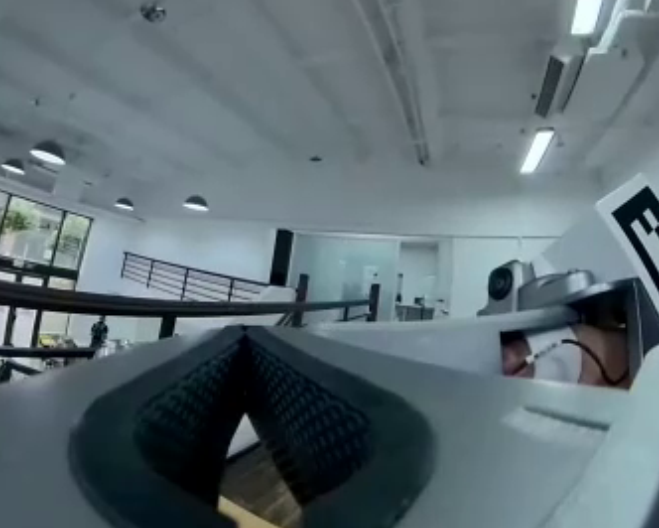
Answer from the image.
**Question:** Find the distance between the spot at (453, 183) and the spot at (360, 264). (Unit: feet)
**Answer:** 9.3 ft.

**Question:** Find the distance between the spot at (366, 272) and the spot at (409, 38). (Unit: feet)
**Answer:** 17.6 ft.

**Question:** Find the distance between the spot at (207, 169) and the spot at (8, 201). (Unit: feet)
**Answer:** 15.9 ft.

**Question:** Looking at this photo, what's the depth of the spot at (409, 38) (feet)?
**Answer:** 7.6 ft.

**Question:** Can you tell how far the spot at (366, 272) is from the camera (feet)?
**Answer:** 23.7 ft.

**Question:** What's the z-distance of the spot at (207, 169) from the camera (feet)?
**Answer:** 21.2 ft.

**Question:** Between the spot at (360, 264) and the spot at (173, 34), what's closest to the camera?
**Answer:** The spot at (173, 34).

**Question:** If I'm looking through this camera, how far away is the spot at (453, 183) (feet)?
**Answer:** 17.3 ft.

